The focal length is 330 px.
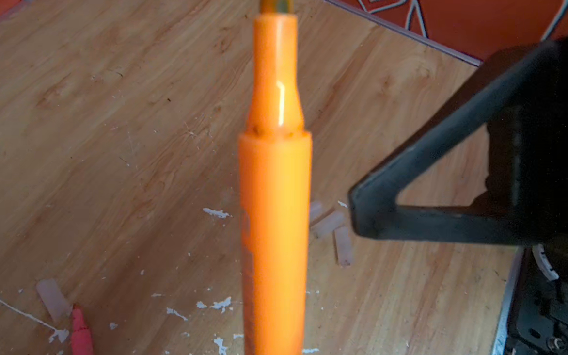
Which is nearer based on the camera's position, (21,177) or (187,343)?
(187,343)

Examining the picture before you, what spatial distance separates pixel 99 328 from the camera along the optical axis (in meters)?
0.279

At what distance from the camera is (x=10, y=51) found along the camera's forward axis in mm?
431

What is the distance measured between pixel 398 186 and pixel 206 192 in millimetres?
283

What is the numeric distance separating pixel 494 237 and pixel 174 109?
37.2 centimetres

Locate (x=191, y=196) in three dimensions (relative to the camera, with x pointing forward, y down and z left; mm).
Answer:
(353, 20, 102)

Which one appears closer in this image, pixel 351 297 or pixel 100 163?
pixel 351 297

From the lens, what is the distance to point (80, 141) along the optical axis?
373mm

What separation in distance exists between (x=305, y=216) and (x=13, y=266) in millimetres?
361

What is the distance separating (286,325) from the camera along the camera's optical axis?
71 millimetres

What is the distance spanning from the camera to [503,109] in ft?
0.372

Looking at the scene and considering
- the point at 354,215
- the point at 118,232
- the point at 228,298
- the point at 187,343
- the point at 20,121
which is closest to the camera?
the point at 354,215

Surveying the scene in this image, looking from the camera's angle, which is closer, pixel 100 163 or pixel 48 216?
pixel 48 216

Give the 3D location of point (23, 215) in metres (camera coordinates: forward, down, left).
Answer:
(0.324, 0.037, 0.272)

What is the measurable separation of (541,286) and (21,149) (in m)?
0.576

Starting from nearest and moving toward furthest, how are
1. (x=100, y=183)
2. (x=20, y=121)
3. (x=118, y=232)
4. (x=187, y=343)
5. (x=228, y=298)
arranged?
1. (x=187, y=343)
2. (x=228, y=298)
3. (x=118, y=232)
4. (x=100, y=183)
5. (x=20, y=121)

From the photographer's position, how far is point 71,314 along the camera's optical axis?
0.925 ft

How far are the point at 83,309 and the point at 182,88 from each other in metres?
0.269

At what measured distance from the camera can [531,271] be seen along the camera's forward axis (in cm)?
34.3

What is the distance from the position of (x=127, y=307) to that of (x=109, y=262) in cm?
4.8

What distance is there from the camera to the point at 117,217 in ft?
1.091

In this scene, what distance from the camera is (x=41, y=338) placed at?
10.60 inches

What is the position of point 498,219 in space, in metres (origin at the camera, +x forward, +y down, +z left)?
(0.118, 0.014, -0.075)
